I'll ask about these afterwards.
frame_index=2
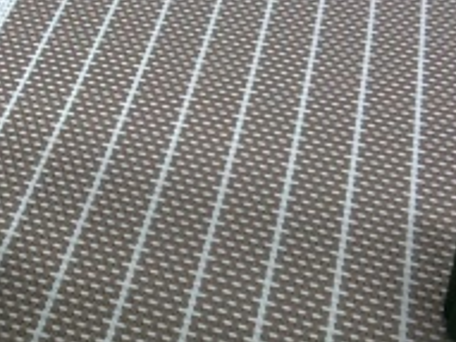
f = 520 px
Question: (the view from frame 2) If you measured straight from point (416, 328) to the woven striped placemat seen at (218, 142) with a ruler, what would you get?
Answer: 5.3 cm

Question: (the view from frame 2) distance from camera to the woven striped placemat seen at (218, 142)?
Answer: 11.7 cm

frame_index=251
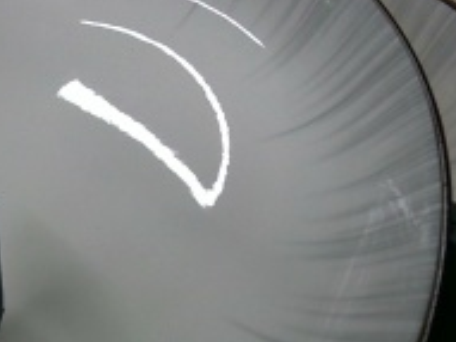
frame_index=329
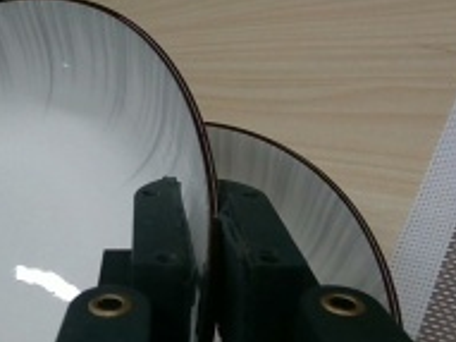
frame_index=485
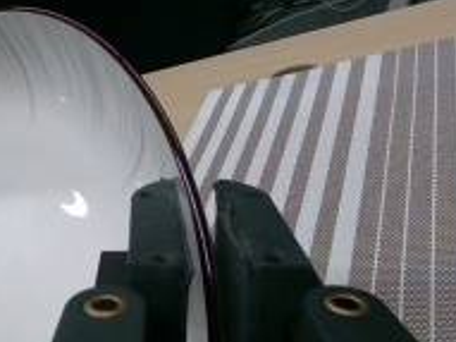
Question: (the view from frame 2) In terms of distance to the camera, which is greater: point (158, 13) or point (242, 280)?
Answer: Point (158, 13)

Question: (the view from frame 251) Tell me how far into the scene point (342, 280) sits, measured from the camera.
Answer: 9.4 cm

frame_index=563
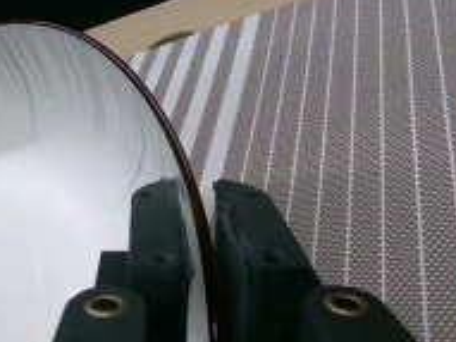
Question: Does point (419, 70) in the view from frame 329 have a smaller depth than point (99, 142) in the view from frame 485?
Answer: No

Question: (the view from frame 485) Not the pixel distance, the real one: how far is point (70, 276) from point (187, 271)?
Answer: 8.6 cm

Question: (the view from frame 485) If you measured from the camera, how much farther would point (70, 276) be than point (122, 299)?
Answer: 8.0 cm

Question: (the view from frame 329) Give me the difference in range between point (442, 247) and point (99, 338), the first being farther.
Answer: 11.1 cm

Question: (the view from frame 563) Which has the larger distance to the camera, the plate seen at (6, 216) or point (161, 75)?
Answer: Point (161, 75)

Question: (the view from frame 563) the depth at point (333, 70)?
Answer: 28.8 cm

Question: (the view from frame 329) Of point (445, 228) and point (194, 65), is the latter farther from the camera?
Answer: Yes

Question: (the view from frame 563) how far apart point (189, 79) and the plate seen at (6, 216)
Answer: 19.4 cm

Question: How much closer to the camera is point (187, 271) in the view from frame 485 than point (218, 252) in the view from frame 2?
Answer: 2.8 cm

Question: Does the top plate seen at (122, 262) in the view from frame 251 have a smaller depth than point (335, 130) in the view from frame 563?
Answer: Yes

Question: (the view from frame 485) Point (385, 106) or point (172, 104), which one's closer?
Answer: Point (385, 106)

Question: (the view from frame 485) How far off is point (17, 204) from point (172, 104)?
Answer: 34.3 cm

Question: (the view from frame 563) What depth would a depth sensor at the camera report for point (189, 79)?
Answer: 34.2 cm

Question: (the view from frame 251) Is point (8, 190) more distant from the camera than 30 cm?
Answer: No

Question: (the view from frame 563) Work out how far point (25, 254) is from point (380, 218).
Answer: 13.6 cm

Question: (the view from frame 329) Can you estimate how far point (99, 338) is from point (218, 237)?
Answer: 3.2 cm

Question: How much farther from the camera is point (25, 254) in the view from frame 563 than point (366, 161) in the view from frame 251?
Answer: 6.3 cm

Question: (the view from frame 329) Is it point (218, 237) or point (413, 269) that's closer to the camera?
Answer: Point (218, 237)

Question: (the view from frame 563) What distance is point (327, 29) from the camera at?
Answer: 31.7 cm

